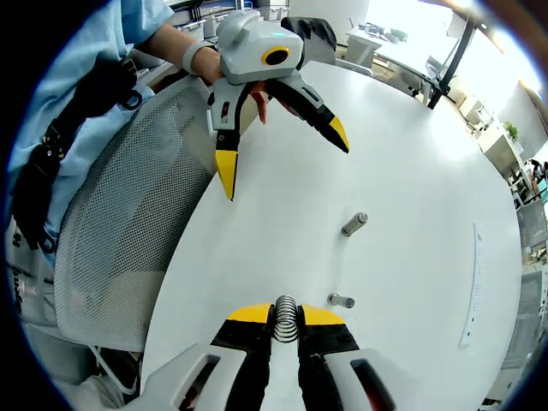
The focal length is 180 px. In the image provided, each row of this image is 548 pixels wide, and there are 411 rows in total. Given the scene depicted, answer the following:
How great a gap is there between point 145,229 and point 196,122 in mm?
194

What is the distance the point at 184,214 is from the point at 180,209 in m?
0.012

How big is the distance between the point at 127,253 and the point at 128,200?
7.8 cm

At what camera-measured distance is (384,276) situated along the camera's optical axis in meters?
0.224

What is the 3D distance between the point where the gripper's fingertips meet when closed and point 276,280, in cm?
10.0

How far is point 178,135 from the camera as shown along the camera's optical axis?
244mm

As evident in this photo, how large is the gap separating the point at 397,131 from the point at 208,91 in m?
0.414

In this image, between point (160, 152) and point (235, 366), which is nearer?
point (235, 366)

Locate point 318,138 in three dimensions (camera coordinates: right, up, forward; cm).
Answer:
(6.9, 14.9, 31.0)

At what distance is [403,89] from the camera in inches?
64.56

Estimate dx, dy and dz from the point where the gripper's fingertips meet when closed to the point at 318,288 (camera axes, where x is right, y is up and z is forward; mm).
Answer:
(44, -28, 95)

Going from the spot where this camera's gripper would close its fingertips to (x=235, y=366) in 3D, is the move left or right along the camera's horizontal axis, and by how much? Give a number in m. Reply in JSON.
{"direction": "left", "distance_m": 0.020}

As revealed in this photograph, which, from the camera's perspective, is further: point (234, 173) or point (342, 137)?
point (342, 137)

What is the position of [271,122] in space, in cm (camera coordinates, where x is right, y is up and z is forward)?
(-1.9, 19.1, 32.4)

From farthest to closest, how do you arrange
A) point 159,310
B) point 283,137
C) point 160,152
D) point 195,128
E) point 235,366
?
point 283,137 > point 195,128 > point 160,152 > point 159,310 > point 235,366

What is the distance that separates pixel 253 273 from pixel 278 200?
0.109 meters

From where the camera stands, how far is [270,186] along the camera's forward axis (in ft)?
0.889

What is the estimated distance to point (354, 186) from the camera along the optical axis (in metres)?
0.274

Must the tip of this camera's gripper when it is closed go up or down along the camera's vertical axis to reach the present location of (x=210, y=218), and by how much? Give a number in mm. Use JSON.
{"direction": "up", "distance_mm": 61}

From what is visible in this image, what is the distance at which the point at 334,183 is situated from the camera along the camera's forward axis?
0.275 metres

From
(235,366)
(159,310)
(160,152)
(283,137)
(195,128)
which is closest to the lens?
(235,366)

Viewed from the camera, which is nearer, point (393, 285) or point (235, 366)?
point (235, 366)

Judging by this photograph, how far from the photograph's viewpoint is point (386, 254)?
0.772 feet

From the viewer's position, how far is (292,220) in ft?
0.827

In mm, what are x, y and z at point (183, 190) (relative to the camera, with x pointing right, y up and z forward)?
(-167, 48, 276)

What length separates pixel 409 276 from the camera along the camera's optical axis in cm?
22.2

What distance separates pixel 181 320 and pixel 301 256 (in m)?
0.196
